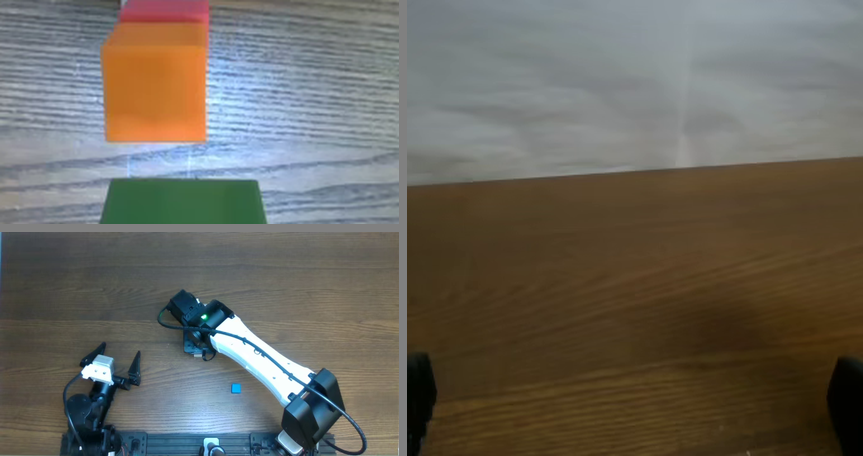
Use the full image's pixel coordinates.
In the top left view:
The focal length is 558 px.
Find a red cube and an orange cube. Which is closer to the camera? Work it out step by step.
Red cube: at (169, 11), depth ≈ 16.5 cm
Orange cube: at (157, 90), depth ≈ 14.2 cm
Depths: 14.2 < 16.5
Closer: orange cube
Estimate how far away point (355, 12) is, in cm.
20.7
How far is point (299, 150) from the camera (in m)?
0.23
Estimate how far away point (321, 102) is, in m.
0.22
